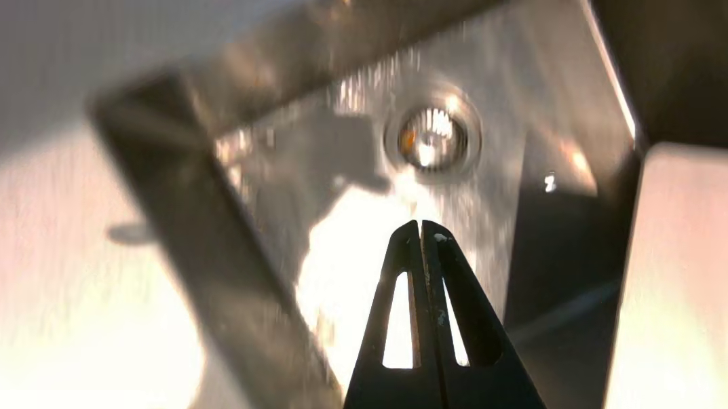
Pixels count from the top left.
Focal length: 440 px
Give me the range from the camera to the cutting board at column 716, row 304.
33.9 centimeters
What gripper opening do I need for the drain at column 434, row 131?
11.3 centimeters
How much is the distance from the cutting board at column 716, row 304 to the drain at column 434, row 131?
31.7 centimeters
